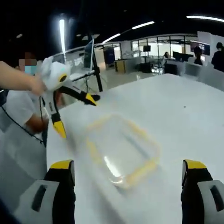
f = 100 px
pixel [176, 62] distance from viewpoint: 290 cm
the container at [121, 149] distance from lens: 26 cm
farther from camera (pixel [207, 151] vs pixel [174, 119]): Pixel [174, 119]
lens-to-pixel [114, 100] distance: 54 cm
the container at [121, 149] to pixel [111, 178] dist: 9 cm
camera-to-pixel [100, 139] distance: 31 cm
